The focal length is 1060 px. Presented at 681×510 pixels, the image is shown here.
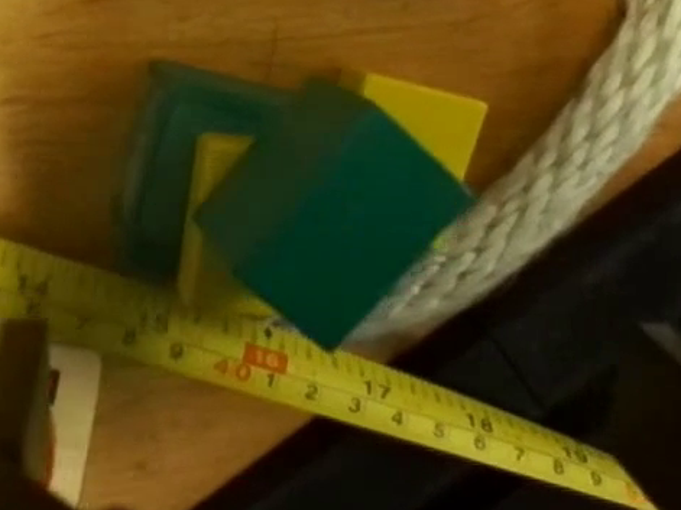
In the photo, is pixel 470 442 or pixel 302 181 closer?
pixel 302 181

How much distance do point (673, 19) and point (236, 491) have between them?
138mm

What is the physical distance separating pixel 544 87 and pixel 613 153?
0.070ft

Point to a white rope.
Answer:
(612, 85)

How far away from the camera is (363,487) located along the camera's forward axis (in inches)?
9.64

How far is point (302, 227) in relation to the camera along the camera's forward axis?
0.535ft

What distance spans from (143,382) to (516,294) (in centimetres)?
8.5

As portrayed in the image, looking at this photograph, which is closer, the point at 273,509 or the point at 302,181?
the point at 302,181

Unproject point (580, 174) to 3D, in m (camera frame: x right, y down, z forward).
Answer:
(0.049, -0.017, 0.238)

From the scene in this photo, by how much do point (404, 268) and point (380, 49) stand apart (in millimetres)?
76

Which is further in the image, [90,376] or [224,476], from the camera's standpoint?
[224,476]

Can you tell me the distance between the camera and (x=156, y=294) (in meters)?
0.208

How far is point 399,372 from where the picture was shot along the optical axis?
0.814ft

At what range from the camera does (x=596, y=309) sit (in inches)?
9.85

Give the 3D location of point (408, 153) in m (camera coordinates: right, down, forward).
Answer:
(0.010, -0.015, 0.164)

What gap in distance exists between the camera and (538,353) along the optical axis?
249mm

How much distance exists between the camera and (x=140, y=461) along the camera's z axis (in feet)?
0.800

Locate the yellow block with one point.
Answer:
(203, 260)

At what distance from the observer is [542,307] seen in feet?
0.808
